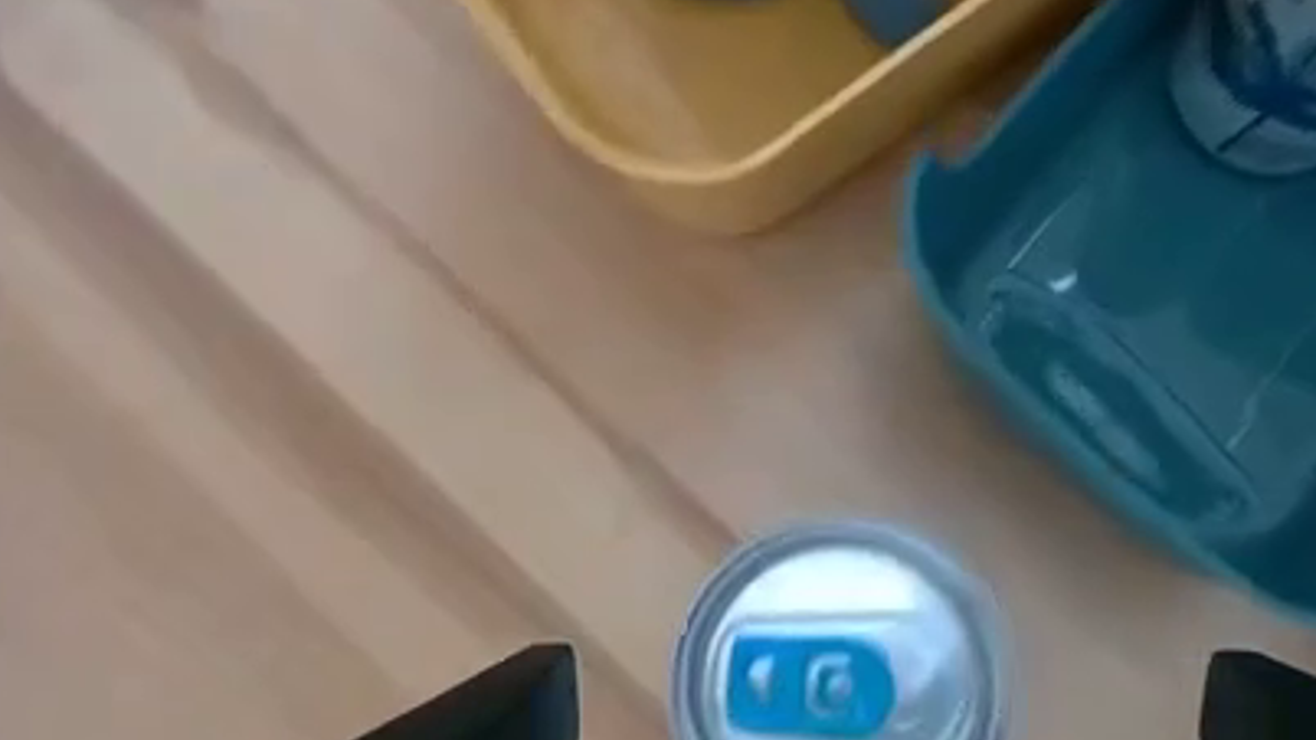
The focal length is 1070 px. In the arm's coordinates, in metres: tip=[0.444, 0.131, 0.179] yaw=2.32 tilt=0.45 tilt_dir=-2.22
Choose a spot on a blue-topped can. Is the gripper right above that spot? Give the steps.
Blue-topped can: pixel (836, 689)
Spot straight below the gripper: (894, 650)
Offset right in the image ≈ -0.009 m
Offset up in the image ≈ -0.007 m
Image right, in the arm's axes = (cos(yaw), sin(yaw)) = (cos(2.32), sin(2.32)) = (-0.681, 0.732)
Image up, in the arm's axes = (-sin(yaw), cos(yaw)) = (-0.732, -0.681)
Move = offset right · image right + offset up · image up = -0.009 · (-0.681, 0.732) + (-0.007) · (-0.732, -0.681) = (0.011, -0.002) m
Goal = tip + move = (0.444, 0.131) + (0.011, -0.002) = (0.455, 0.129) m
Distance to move = √(0.011² + (-0.002)²) = 0.011 m
Lined up (within 0.02 m)? 0.011 < 0.02, so yes
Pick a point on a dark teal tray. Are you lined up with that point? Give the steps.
Dark teal tray: pixel (1284, 394)
Spot straight below the gripper: (894, 650)
Offset right in the image ≈ 0.108 m
Offset up in the image ≈ 0.062 m
Image right, in the arm's axes = (cos(yaw), sin(yaw)) = (cos(2.32), sin(2.32)) = (-0.681, 0.732)
Image up, in the arm's axes = (-sin(yaw), cos(yaw)) = (-0.732, -0.681)
Move = offset right · image right + offset up · image up = 0.108 · (-0.681, 0.732) + 0.062 · (-0.732, -0.681) = (-0.119, 0.037) m
Goal = tip + move = (0.444, 0.131) + (-0.119, 0.037) = (0.325, 0.168) m
Distance to move = √((-0.119)² + 0.037²) = 0.125 m
Lined up (within 0.02 m)? 0.125 ≥ 0.02, so no
